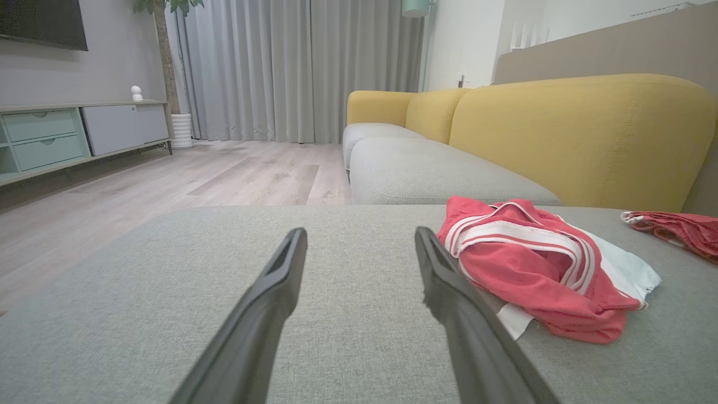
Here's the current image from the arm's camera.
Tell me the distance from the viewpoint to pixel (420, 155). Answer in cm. I'd estimate 104.5 cm.
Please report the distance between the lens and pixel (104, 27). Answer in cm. That's 208.0 cm.
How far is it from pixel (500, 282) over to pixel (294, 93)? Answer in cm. About 368.2 cm apart.
